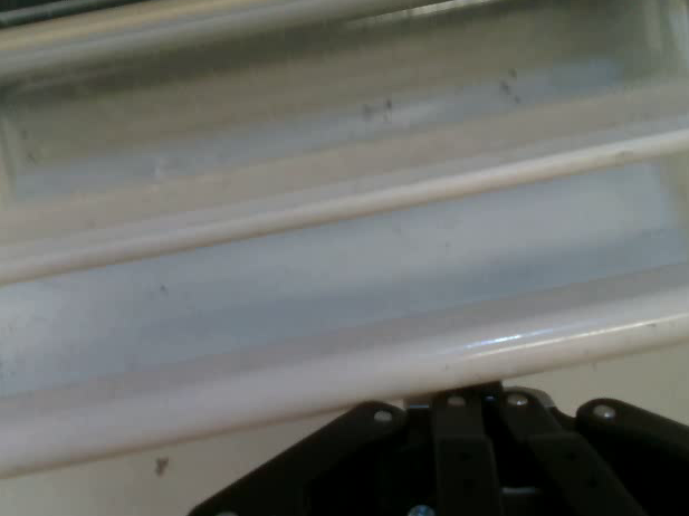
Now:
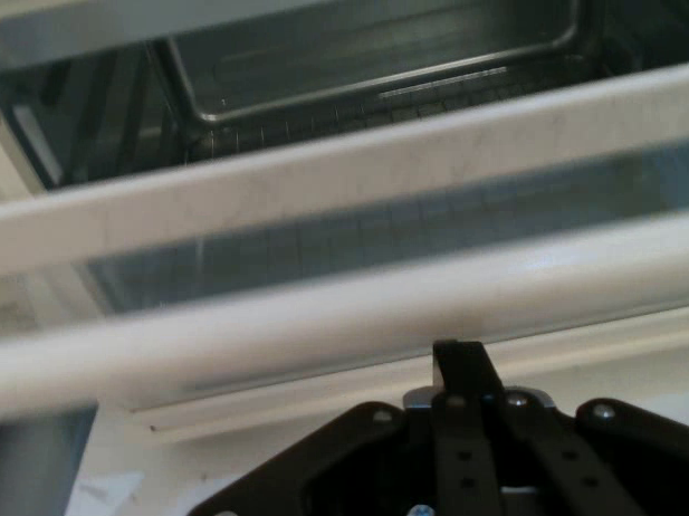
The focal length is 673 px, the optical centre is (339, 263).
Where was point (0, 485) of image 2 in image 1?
out of view
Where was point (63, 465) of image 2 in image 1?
out of view
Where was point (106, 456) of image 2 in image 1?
out of view
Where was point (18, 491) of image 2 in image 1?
out of view
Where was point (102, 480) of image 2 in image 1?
out of view
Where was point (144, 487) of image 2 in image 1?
out of view
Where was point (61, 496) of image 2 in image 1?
out of view
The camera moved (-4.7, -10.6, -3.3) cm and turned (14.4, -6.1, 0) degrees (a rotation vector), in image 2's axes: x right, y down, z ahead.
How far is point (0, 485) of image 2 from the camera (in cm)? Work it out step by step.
In image 1: out of view, so can't triangulate
Estimated depth ≈ 45.8 cm
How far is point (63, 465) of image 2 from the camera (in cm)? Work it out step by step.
In image 1: out of view, so can't triangulate
Estimated depth ≈ 46.2 cm
